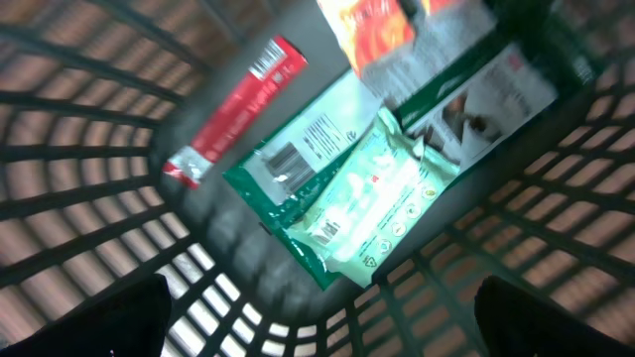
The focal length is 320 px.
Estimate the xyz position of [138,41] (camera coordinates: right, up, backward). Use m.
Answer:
(-0.107, 0.081, -0.187)

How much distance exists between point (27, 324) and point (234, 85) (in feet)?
0.679

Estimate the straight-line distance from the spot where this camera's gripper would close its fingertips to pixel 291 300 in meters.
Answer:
0.226

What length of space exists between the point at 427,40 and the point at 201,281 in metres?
0.270

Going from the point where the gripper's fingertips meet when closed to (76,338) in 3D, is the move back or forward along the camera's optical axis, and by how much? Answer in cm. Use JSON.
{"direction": "back", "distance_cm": 3.3}

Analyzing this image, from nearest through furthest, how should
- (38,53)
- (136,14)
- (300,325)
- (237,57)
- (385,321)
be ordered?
(38,53)
(136,14)
(385,321)
(237,57)
(300,325)

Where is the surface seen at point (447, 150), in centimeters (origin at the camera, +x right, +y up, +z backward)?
(10.8, 2.4, -27.2)

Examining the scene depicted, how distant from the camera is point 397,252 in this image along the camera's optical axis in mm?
284

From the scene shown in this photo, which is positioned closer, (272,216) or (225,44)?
(225,44)

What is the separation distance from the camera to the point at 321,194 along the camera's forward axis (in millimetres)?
266

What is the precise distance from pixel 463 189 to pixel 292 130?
15.7 centimetres

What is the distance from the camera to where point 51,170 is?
0.195m

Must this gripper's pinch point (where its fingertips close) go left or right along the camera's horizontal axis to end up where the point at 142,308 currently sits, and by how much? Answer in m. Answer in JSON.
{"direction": "left", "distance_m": 0.046}

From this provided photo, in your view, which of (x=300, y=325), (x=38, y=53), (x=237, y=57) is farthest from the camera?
(x=300, y=325)

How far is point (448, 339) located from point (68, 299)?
0.212 metres

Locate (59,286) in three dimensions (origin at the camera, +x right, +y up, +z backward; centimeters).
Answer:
(-13.9, -5.7, -17.0)

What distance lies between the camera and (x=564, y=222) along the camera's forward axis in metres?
0.195

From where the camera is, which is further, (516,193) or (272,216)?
(272,216)

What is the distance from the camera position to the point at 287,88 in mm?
282

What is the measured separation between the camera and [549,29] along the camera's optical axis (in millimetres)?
257

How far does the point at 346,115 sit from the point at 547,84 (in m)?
0.167

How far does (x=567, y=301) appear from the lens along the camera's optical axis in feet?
0.516

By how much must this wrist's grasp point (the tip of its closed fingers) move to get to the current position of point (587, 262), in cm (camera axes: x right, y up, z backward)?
(14.0, -1.0, -7.0)

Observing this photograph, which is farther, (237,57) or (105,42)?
(237,57)

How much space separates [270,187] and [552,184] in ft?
0.711

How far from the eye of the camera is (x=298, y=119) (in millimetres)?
280

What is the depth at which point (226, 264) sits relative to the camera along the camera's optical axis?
295 millimetres
